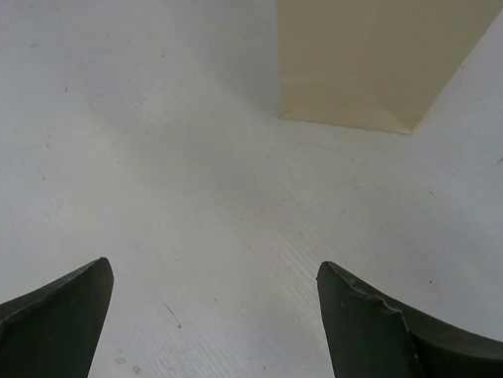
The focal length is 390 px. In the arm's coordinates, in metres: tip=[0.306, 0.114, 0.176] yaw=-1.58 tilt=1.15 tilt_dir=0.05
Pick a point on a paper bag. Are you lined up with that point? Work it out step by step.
Paper bag: at (370, 52)
Where the gripper would land if lowered vertically: (247, 300)
Offset right in the image ≈ 0.083 m
Offset up in the image ≈ 0.139 m
Image right, in the arm's axes = (cos(yaw), sin(yaw)) = (cos(-1.58), sin(-1.58)) = (-0.009, -1.000)
Image up, in the arm's axes = (-sin(yaw), cos(yaw)) = (1.000, -0.009)
Move = offset right · image right + offset up · image up = 0.083 · (-0.009, -1.000) + 0.139 · (1.000, -0.009) = (0.138, -0.084) m
Target = tip + move = (0.306, 0.114) + (0.138, -0.084) = (0.444, 0.030) m
Distance to move = √(0.138² + (-0.084)²) = 0.162 m
Lined up (within 0.02 m)? 0.162 ≥ 0.02, so no
